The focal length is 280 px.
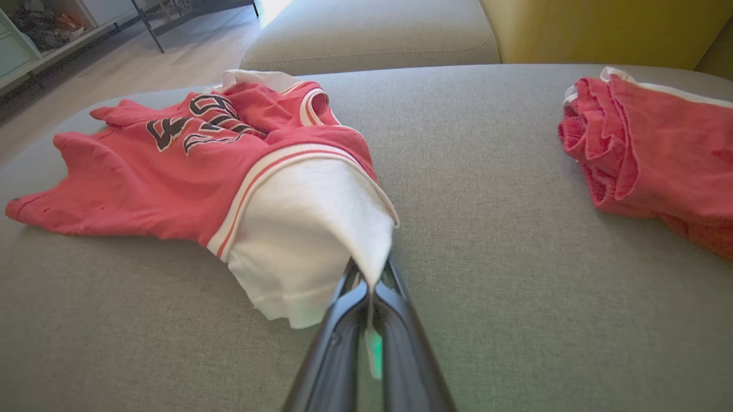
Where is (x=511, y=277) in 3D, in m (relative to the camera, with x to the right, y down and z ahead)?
(0.096, 0.047, 0.189)

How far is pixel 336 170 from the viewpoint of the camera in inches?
5.87

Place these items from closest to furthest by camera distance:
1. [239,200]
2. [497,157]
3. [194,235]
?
[239,200]
[194,235]
[497,157]

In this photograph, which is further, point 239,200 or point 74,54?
point 74,54

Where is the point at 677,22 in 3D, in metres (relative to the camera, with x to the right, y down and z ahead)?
(0.469, -0.280, 0.399)

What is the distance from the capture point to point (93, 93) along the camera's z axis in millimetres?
1534

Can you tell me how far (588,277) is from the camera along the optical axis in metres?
0.183

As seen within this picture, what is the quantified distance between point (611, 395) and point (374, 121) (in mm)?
280

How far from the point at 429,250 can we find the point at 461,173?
8.2 cm

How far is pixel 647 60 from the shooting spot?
448mm

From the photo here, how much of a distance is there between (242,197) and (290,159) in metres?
0.035

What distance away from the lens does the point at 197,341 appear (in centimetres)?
19.4

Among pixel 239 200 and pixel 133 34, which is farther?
pixel 133 34

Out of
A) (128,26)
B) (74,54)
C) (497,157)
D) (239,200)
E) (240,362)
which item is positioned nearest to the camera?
(239,200)

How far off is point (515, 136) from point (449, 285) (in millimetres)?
169

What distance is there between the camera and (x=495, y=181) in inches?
9.38

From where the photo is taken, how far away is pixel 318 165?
0.504 feet

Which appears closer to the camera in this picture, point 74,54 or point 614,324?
point 614,324

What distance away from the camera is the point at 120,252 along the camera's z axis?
0.790ft

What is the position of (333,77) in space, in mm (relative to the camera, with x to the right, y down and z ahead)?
(-48, -184, 405)

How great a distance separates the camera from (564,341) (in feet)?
0.539

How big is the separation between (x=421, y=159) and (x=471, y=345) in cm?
15.8

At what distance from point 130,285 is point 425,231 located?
0.776 feet
